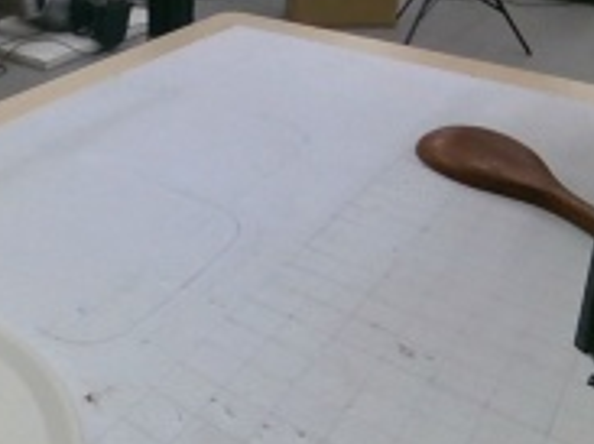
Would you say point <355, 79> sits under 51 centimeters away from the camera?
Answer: Nope
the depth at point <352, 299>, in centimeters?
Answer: Along the camera's viewing axis, point <352, 299> is 37.0 centimeters out.
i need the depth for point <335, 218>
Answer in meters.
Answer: The range from the camera to point <335, 218> is 0.435 meters.
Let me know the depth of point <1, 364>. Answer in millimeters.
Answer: From the viewpoint of this photo, point <1, 364> is 290 millimeters away.
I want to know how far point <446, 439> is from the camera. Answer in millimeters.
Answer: The camera is separated from point <446, 439> by 302 millimeters.
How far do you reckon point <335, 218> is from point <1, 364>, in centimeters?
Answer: The distance of point <335, 218> from point <1, 364> is about 21.7 centimeters.
